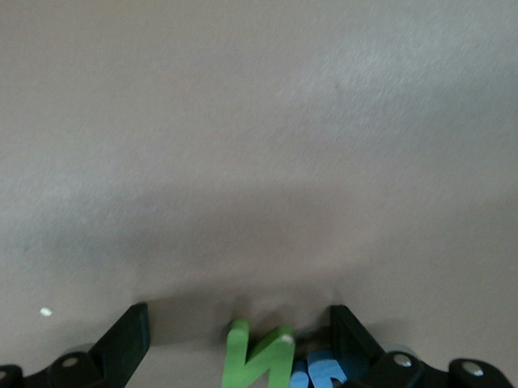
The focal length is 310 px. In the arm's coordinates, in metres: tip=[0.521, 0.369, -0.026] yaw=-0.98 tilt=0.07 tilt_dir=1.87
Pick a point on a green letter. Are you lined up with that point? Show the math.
Green letter: at (257, 357)
Spot straight below the gripper: (240, 309)
Offset right in the image ≈ 0.011 m
Offset up in the image ≈ -0.009 m
Image right, in the arm's axes = (cos(yaw), sin(yaw)) = (cos(-0.98), sin(-0.98)) = (0.557, -0.830)
Image up, in the arm's axes = (-sin(yaw), cos(yaw)) = (0.830, 0.557)
Move = offset right × image right + offset up × image up = 0.011 × (0.557, -0.830) + (-0.009) × (0.830, 0.557) = (-0.001, -0.014) m
Goal = tip + move = (0.521, 0.369) + (-0.001, -0.014) = (0.520, 0.355) m
Length of the move = √((-0.001)² + (-0.014)²) = 0.014 m
Lined up (within 0.02 m)? 0.014 < 0.02, so yes
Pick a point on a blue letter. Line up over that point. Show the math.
Blue letter: at (320, 376)
Spot straight below the gripper: (240, 309)
Offset right in the image ≈ 0.037 m
Offset up in the image ≈ -0.018 m
Image right, in the arm's axes = (cos(yaw), sin(yaw)) = (cos(-0.98), sin(-0.98)) = (0.557, -0.830)
Image up, in the arm's axes = (-sin(yaw), cos(yaw)) = (0.830, 0.557)
Move = offset right × image right + offset up × image up = 0.037 × (0.557, -0.830) + (-0.018) × (0.830, 0.557) = (0.006, -0.041) m
Goal = tip + move = (0.521, 0.369) + (0.006, -0.041) = (0.527, 0.328) m
Length of the move = √(0.006² + (-0.041)²) = 0.041 m
Lined up already (within 0.02 m)? 0.041 ≥ 0.02, so no
